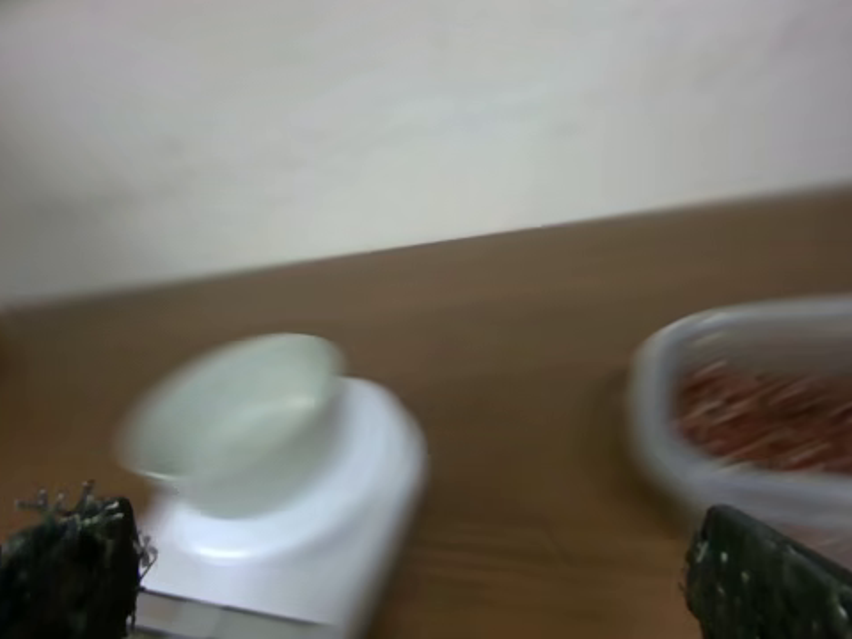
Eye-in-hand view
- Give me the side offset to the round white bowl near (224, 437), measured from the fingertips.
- I'd say 12.7 centimetres to the left.
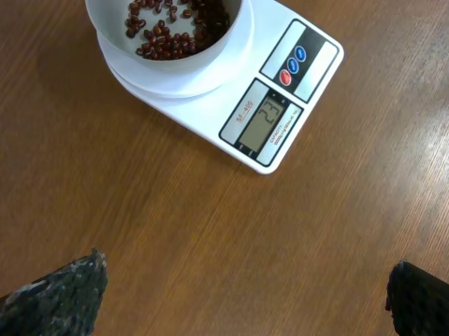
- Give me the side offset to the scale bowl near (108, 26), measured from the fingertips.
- I'd say 11.5 centimetres to the left.
